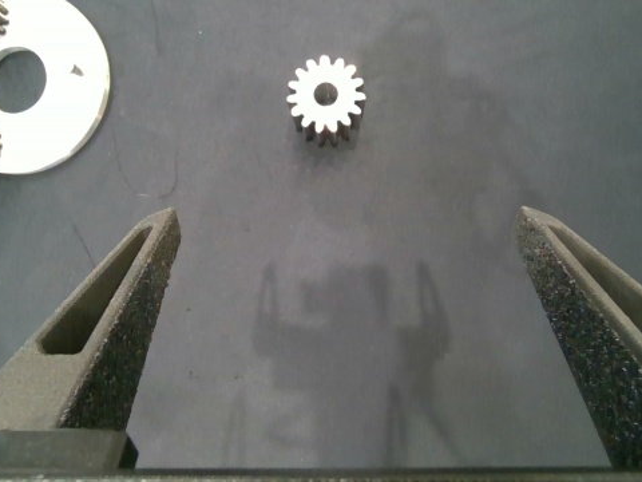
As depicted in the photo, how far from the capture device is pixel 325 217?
0.304 m

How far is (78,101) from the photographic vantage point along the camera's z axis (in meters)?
0.310

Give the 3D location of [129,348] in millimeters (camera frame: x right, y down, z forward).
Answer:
(-41, 23, 90)

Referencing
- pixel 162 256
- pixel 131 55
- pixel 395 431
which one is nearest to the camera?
pixel 162 256

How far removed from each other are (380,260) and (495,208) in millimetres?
85

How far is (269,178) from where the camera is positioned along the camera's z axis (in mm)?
307

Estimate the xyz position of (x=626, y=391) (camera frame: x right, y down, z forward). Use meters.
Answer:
(0.056, 0.028, 0.081)

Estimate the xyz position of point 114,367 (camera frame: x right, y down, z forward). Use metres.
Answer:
(-0.040, 0.024, 0.082)

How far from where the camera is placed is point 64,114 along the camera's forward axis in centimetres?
31.0

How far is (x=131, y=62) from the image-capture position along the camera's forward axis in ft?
1.038

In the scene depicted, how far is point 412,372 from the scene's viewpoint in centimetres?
29.6

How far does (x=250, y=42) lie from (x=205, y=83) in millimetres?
45

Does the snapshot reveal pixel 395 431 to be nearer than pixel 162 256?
No

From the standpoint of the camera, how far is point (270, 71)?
1.020 feet

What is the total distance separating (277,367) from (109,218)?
0.163 meters

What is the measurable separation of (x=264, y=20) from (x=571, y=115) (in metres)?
0.225

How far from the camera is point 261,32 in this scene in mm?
312

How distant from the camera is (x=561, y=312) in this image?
0.343 ft

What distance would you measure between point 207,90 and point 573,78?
0.254 m

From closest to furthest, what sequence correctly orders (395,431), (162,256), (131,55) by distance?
(162,256)
(395,431)
(131,55)

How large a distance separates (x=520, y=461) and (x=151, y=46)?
389mm

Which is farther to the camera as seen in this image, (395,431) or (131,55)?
(131,55)

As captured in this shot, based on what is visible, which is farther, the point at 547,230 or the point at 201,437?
the point at 201,437
